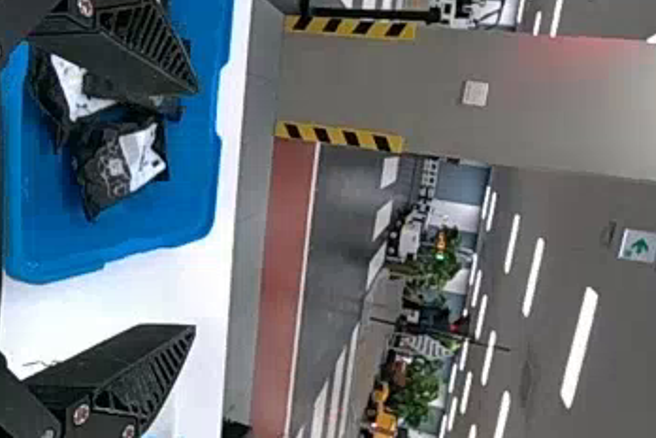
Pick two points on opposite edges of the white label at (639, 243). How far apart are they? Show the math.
Real span: about 23.5 cm
Opposite edges: (637, 262), (642, 230)
Apparent span = sqrt((642 - 637)^2 + (262 - 230)^2) = 32 px
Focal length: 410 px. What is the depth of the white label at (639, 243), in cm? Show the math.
Distance = focal length * real span / apparent span = 410 * 23.5 / 32 = 301.1 cm
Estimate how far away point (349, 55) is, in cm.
238.5
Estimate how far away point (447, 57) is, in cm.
224.9
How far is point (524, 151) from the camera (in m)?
2.201
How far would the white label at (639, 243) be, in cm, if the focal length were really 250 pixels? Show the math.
Distance = focal length * real span / apparent span = 250 * 23.5 / 32 = 183.6 cm
